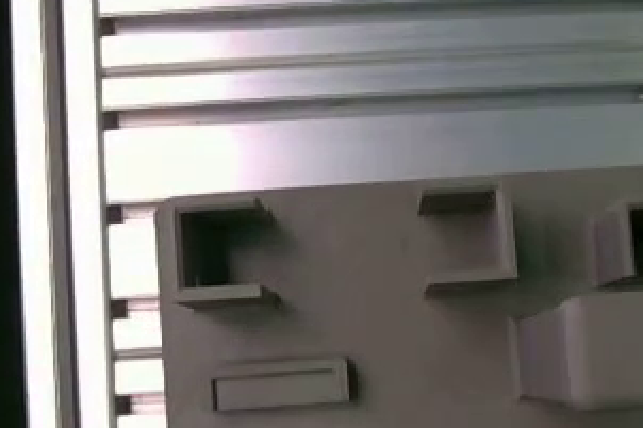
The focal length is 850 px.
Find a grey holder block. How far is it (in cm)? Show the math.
Position in the image: (601, 352)
Edge pixels: (595, 294), (603, 409)
Apparent span = √((603 − 595)² + (409 − 294)²) = 115 px
Real span ≈ 2.8 cm
Distance from the camera = focal length × real span ÷ apparent span = 850 × 2.8 ÷ 115 = 20.7 cm
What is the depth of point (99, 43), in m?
0.355
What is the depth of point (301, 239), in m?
0.345
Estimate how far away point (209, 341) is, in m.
0.343
